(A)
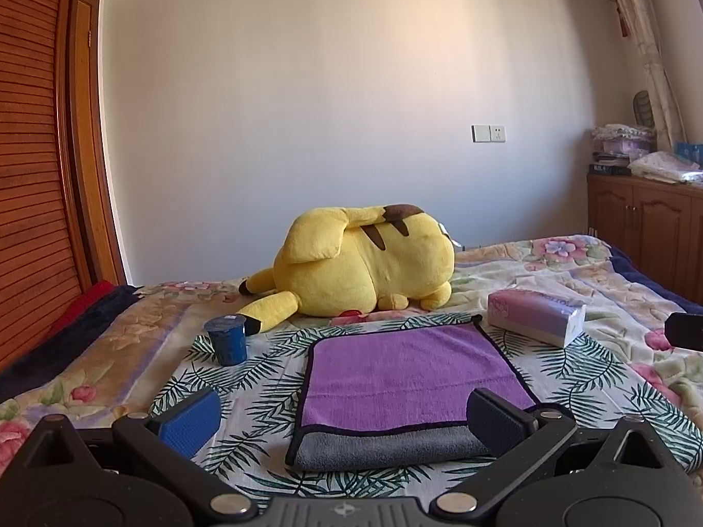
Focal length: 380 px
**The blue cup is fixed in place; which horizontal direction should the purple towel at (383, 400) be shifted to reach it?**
Left.

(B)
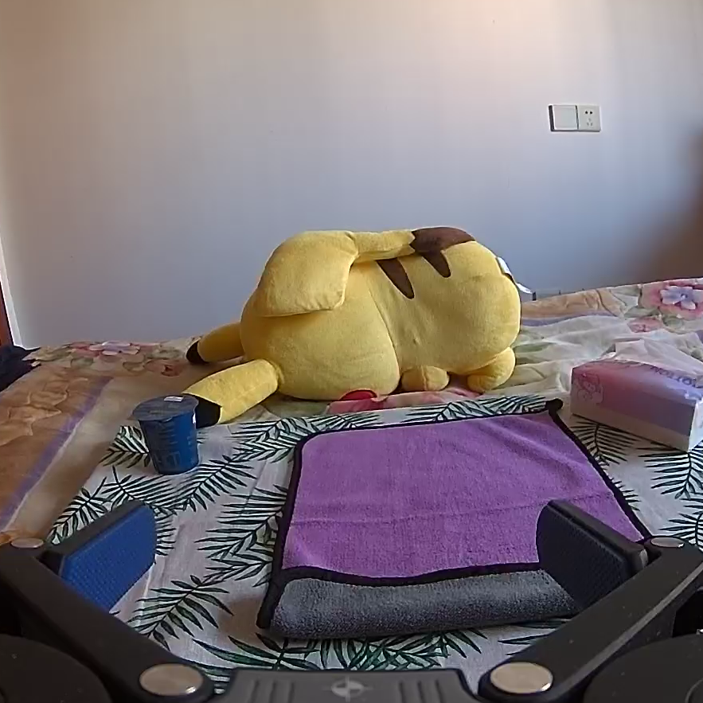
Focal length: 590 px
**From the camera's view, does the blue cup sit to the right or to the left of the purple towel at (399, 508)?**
Left.

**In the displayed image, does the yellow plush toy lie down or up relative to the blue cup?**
Up.

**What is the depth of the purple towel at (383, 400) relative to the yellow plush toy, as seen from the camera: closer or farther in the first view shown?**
Closer.

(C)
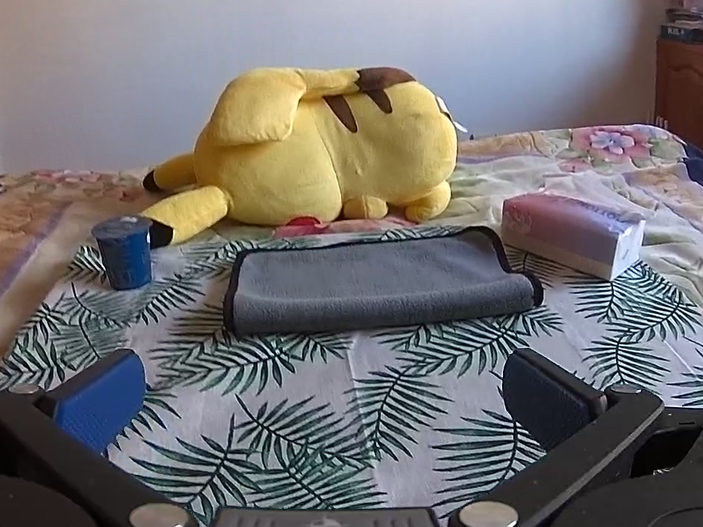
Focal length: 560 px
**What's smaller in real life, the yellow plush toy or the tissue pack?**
The tissue pack.

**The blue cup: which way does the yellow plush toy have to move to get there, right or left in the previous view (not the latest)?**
Left.

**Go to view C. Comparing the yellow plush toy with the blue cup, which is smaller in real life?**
The blue cup.

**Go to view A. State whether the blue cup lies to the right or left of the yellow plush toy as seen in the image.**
Left.

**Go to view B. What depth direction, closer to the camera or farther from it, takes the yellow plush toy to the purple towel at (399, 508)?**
Closer.

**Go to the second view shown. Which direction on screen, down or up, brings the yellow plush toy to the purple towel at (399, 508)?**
Down.

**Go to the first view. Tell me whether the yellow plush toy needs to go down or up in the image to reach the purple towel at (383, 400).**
Down.

